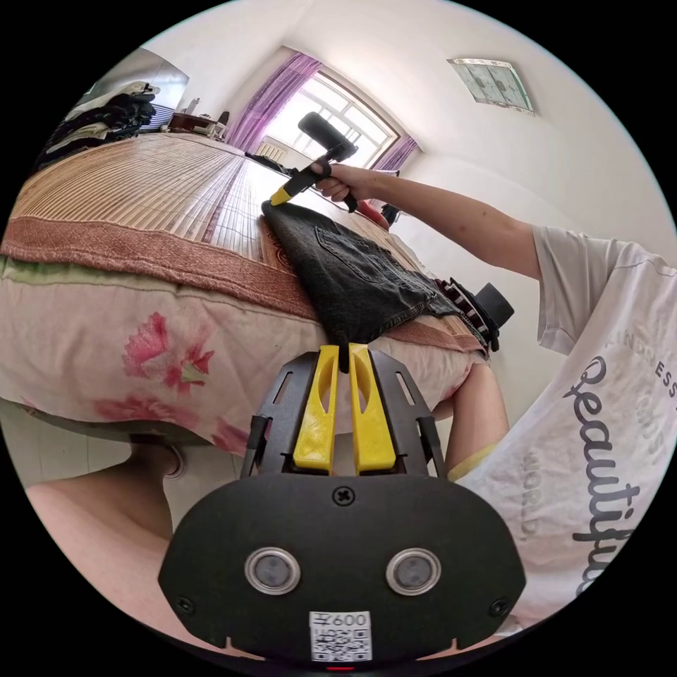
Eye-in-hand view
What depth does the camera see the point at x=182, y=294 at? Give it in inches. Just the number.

6.2

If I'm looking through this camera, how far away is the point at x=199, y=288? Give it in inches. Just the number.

6.7

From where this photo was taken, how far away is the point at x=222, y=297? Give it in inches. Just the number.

7.4

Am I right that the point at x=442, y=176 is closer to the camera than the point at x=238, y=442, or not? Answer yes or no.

No

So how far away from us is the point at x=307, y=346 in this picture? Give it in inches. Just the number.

10.1

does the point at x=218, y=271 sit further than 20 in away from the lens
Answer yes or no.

No

